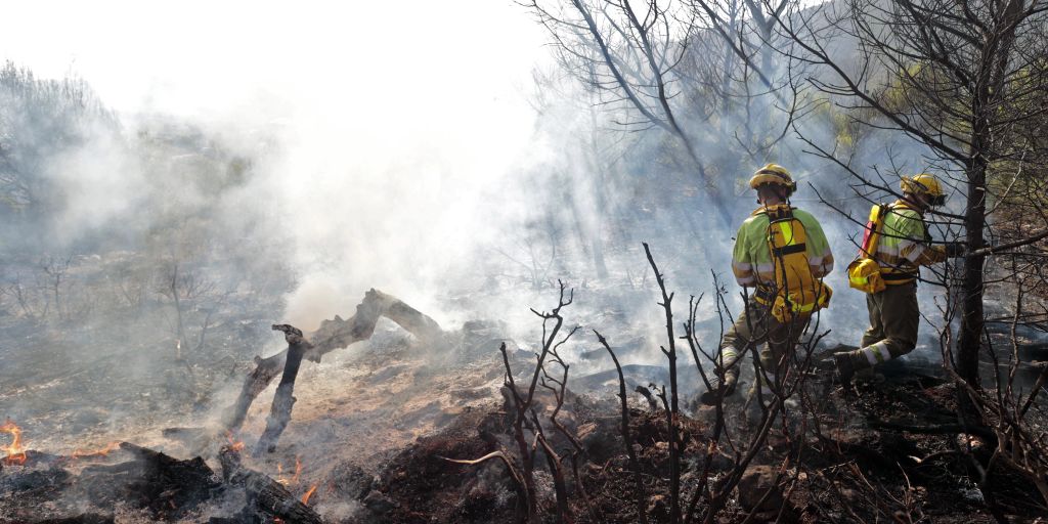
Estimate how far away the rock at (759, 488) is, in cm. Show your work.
Endpoints: (760, 465), (760, 512)
Real size ≈ 24.2 cm
Size in the image = 512 − 465 = 47 px
Focal length ≈ 580 px
Distance from the camera = focal length × real size ÷ size in the image = 580 × 24.2 ÷ 47 = 298.6 cm
